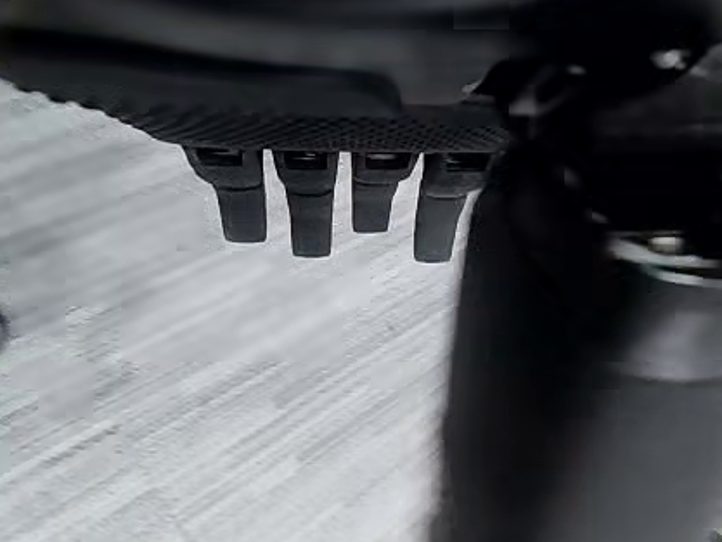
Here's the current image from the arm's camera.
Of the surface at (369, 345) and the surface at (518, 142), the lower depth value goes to the surface at (518, 142).
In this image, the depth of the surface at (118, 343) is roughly 0.615 m.
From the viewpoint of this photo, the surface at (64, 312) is 0.574 m away.
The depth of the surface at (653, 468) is 0.064 m.
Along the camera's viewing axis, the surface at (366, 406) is 0.859 m out.
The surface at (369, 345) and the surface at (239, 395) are 0.210 m apart.
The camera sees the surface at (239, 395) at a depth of 0.723 m.
